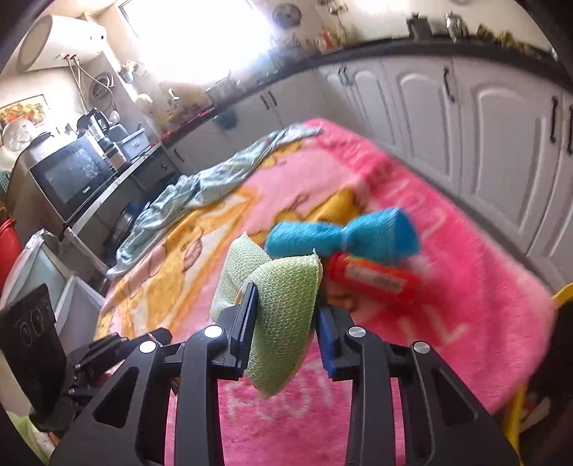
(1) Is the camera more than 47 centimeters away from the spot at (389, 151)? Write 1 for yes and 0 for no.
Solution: 1
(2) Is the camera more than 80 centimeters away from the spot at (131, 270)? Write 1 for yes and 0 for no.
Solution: 0
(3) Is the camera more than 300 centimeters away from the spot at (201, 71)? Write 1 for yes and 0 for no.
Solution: 0
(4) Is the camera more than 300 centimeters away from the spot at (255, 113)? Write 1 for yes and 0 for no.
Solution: 0
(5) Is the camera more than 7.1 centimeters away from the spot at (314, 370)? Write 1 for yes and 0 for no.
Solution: 1
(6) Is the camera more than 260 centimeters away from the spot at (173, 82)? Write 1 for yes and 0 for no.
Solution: 0
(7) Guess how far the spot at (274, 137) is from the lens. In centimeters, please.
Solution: 64.2
